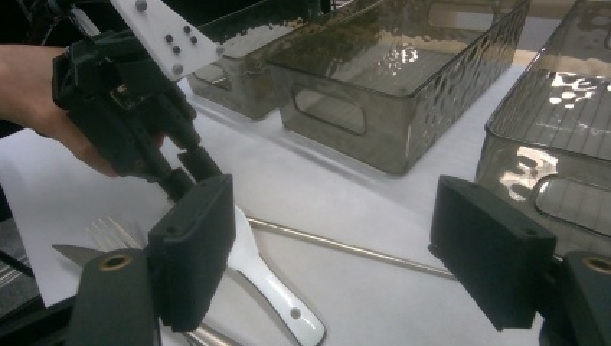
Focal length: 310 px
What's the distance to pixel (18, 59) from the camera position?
Depth: 19.3 centimetres.
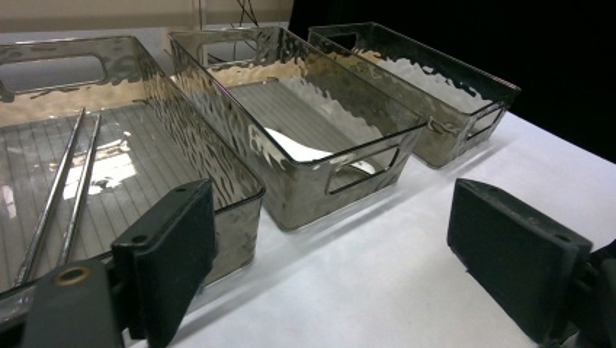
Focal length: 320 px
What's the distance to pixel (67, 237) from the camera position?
Depth: 22.4 centimetres.
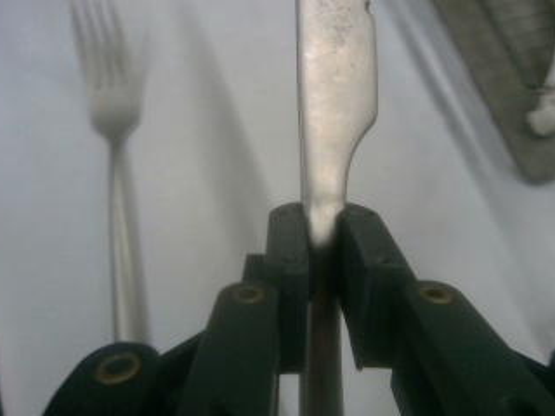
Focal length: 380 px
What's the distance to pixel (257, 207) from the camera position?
Depth: 17.4 centimetres.
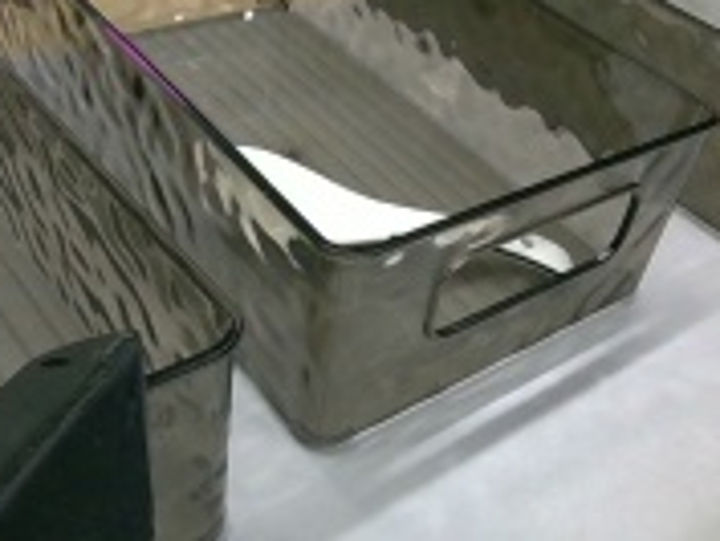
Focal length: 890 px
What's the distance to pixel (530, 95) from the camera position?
Depth: 34.5 centimetres.
